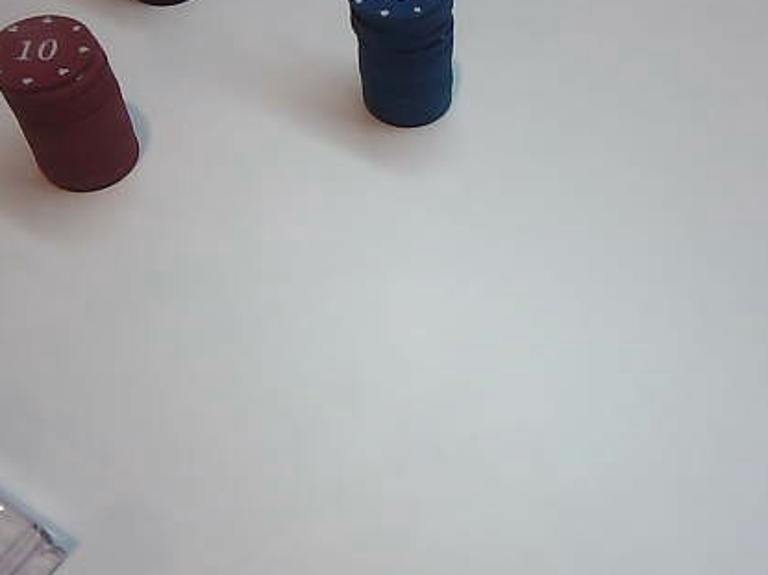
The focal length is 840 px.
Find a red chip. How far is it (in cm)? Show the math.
Position in the image: (47, 63)
Edge pixels: (21, 127), (111, 76)
Apparent size = √((111 − 21)² + (127 − 76)²) = 103 px
Actual size ≈ 3.7 cm
Distance from the camera = focal length × actual size / apparent size = 840 × 3.7 / 103 = 30.2 cm
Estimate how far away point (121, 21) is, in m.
0.394
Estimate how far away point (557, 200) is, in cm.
33.7
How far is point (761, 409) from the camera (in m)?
0.287
